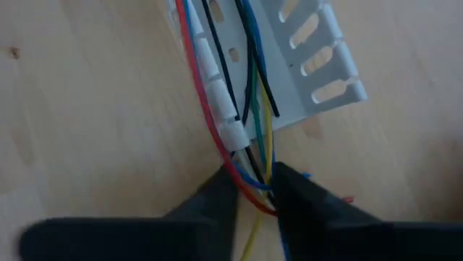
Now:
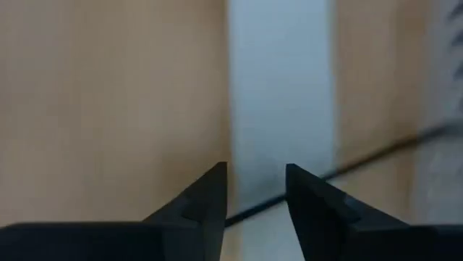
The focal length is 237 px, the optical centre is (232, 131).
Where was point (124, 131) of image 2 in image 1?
out of view
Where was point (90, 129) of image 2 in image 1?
out of view
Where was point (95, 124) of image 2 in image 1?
out of view
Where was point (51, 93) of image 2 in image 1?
out of view
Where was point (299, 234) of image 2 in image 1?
on the gripper
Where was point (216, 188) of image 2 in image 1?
on the gripper
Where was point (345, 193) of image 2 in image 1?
on the gripper
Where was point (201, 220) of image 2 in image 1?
on the gripper
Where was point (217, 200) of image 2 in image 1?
on the gripper
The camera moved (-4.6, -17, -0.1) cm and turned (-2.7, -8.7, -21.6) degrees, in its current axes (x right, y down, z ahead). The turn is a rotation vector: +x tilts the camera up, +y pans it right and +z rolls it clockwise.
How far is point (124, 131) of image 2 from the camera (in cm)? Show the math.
In image 1: out of view, so can't triangulate
Estimated depth ≈ 12.3 cm
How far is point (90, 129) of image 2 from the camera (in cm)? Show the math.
In image 1: out of view, so can't triangulate
Estimated depth ≈ 12.3 cm
